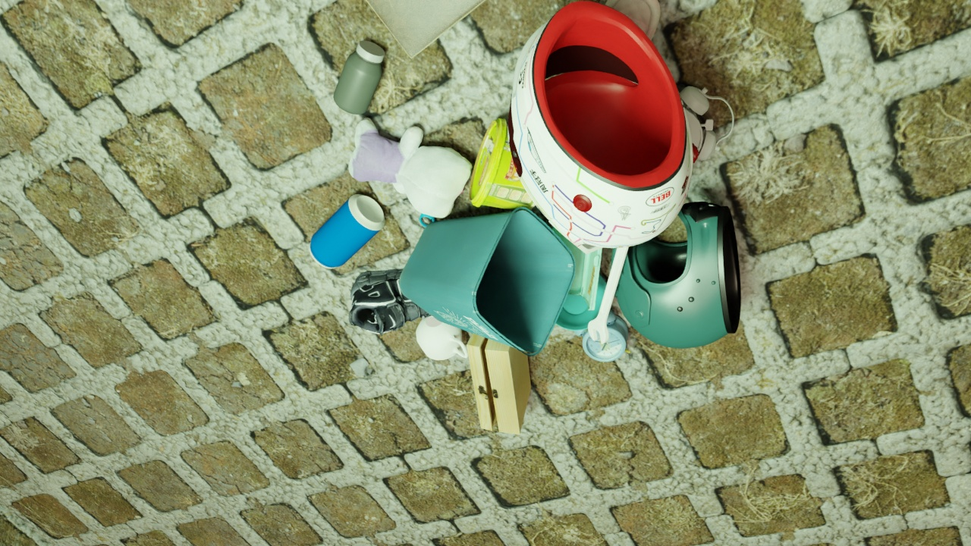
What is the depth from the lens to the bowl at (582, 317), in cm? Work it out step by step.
Opposite edges: (604, 278), (565, 328)
Physical size parallel to the image plane ~ 11.8 cm
Apparent size = sqrt((604 - 565)**2 + (328 - 278)**2) = 63 px
Focal length ~ 700 px
Depth = focal length * physical size / apparent size = 700 * 11.8 / 63 = 131.1 cm
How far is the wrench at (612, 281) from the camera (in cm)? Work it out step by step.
Opposite edges: (617, 247), (596, 341)
Physical size parallel to the image plane ~ 15.8 cm
Apparent size = sqrt((617 - 596)**2 + (341 - 247)**2) = 96 px
Depth = focal length * physical size / apparent size = 700 * 15.8 / 96 = 115.2 cm
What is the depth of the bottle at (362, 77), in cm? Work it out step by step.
Opposite edges: (375, 42), (346, 112)
Physical size parallel to the image plane ~ 12.0 cm
Apparent size = sqrt((375 - 346)**2 + (112 - 42)**2) = 76 px
Depth = focal length * physical size / apparent size = 700 * 12.0 / 76 = 110.5 cm
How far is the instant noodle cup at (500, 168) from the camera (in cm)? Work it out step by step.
Opposite edges: (499, 117), (527, 207)
Physical size parallel to the image plane ~ 15.1 cm
Apparent size = sqrt((527 - 499)**2 + (207 - 117)**2) = 94 px
Depth = focal length * physical size / apparent size = 700 * 15.1 / 94 = 112.4 cm
